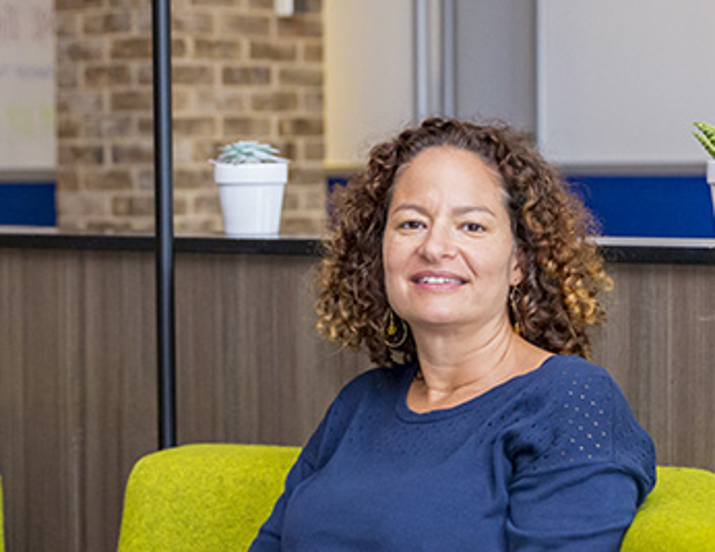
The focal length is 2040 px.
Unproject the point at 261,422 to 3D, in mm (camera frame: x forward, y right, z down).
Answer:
(3201, -151, 231)

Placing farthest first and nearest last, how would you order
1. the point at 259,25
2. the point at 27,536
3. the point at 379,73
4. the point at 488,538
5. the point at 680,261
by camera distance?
the point at 379,73 > the point at 259,25 > the point at 27,536 > the point at 680,261 > the point at 488,538

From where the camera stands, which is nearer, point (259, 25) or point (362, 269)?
point (362, 269)

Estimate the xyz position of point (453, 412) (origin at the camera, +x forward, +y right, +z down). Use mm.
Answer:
(2165, 102, 145)

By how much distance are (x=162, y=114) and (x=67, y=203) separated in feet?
8.66

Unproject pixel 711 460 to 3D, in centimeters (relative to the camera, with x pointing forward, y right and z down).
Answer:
(258, 45, 23)

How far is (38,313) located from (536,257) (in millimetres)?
1544

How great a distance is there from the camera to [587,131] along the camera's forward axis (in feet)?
20.9

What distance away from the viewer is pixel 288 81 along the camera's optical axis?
5.57 meters

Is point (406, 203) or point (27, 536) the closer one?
point (406, 203)

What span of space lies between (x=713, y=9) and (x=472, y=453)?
4.21 m

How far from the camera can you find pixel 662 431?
2.63 metres

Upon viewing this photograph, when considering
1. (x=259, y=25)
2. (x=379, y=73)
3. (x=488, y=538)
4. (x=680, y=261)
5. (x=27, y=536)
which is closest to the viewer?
(x=488, y=538)

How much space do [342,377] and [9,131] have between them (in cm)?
350

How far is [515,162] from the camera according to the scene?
2.28m

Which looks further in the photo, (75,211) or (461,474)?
(75,211)

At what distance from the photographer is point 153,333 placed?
3.43 meters

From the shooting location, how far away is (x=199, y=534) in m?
2.50

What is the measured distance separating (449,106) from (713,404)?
174 inches

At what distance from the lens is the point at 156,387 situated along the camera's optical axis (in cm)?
338

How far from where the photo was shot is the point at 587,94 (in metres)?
6.37

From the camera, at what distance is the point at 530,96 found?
22.4ft

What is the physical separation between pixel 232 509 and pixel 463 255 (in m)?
0.50
